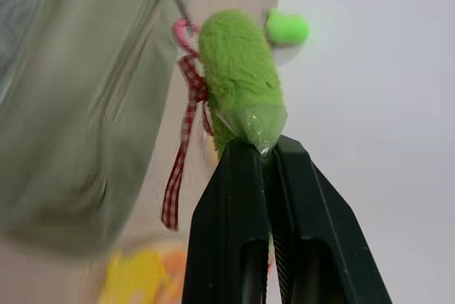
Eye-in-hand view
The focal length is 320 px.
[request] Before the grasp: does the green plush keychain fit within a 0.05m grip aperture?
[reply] Yes
